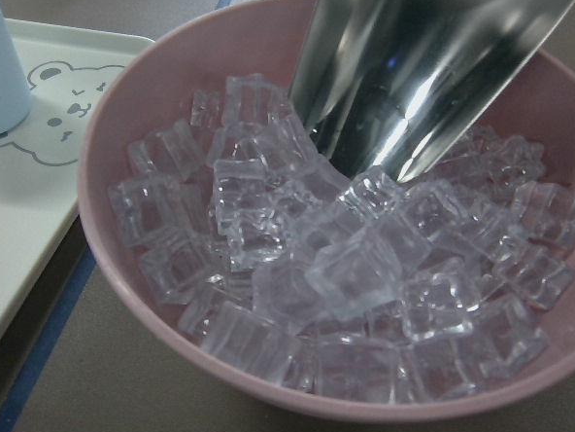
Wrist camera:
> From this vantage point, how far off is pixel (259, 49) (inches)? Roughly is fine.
Approximately 9 in.
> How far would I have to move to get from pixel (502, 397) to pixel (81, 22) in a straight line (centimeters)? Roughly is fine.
It comes to 41 cm.
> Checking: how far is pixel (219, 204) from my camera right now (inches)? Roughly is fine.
Around 7 in.
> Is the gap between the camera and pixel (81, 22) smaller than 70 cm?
yep
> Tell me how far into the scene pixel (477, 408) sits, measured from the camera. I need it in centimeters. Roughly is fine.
I'd say 12 cm.
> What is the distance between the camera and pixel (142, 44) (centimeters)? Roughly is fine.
Around 34 cm.
